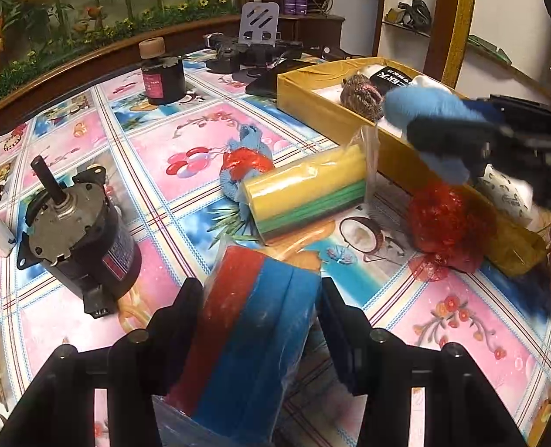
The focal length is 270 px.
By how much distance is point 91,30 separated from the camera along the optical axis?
71.8 centimetres

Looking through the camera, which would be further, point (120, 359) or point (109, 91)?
point (109, 91)

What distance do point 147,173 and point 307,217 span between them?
150mm

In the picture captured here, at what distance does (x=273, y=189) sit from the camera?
145 mm

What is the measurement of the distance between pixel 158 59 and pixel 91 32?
978 mm

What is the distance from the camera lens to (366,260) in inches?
6.65

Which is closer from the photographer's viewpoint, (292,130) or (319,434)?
(319,434)

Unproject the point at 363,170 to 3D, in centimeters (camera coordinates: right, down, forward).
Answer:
(5.7, -3.4, 16.6)

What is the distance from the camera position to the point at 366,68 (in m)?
0.312

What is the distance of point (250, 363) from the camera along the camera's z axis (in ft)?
0.298

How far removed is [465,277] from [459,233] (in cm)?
4.1

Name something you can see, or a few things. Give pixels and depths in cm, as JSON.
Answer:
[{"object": "yellow box", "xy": [304, 90], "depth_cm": 24.4}, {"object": "bagged red-and-blue sponge pack", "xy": [251, 337], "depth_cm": 9.7}, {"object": "tabletop", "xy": [181, 146], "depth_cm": 24.4}]

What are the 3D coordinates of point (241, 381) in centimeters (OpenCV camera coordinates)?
(-1.2, 5.9, 8.7)

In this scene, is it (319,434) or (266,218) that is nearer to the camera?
(319,434)

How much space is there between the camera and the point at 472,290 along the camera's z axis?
0.151 metres

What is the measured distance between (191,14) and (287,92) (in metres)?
1.186

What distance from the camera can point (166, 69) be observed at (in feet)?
0.915

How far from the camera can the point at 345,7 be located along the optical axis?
1.212 m
